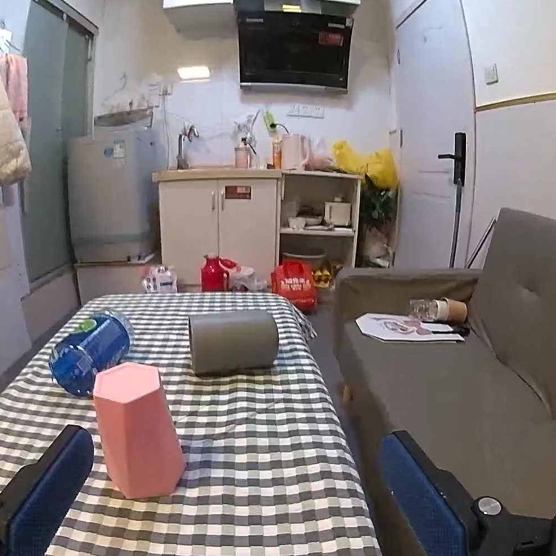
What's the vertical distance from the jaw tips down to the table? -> The tips are 13.5 cm up.
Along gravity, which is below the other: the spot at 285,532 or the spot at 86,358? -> It's the spot at 285,532.
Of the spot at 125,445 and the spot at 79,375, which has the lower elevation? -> The spot at 79,375 is lower.
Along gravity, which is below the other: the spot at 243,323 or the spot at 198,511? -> The spot at 198,511 is lower.
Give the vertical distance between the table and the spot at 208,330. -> It's 5.8 cm up.
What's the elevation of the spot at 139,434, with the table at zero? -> It's 6.4 cm up.
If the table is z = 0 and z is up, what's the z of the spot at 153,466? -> It's 3.1 cm up.
